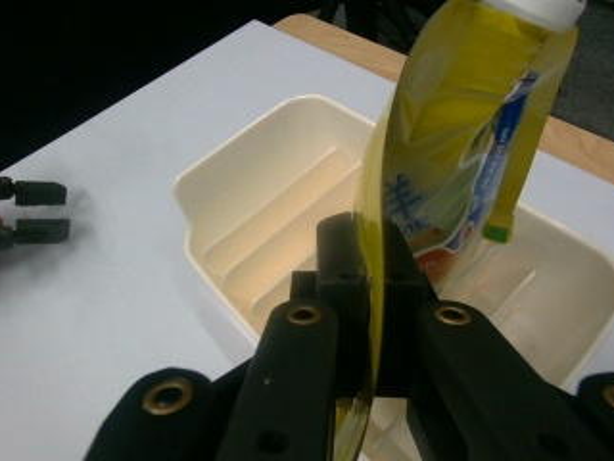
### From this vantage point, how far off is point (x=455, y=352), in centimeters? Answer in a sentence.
By my estimate, point (x=455, y=352) is 6.2 cm from the camera.

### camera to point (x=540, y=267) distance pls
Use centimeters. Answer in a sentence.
The distance from the camera to point (x=540, y=267) is 22.4 cm.

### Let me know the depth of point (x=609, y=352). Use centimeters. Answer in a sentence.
Point (x=609, y=352) has a depth from the camera of 25.1 cm.

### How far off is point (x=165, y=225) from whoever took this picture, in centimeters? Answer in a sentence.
From the lens, point (x=165, y=225) is about 37.9 cm away.

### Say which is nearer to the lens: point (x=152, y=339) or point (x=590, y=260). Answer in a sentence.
In this photo, of point (x=152, y=339) and point (x=590, y=260), the one closer to the camera is point (x=590, y=260).

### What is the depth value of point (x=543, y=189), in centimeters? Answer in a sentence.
The range from the camera to point (x=543, y=189) is 32.8 cm.

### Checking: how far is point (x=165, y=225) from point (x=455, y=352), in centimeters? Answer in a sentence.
The vector from point (x=165, y=225) to point (x=455, y=352) has a length of 35.1 cm.

